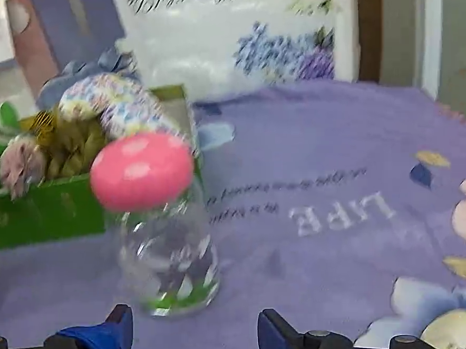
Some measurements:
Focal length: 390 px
(1) Suppose a robot drags the pink lid a little to the left. Relative to the image, is that away from the centre or toward the centre?
Solution: Away from the centre
(2) For the pink lid to be deleted by the crop, which half of the frame should be trimmed off, left or right?
Solution: Left
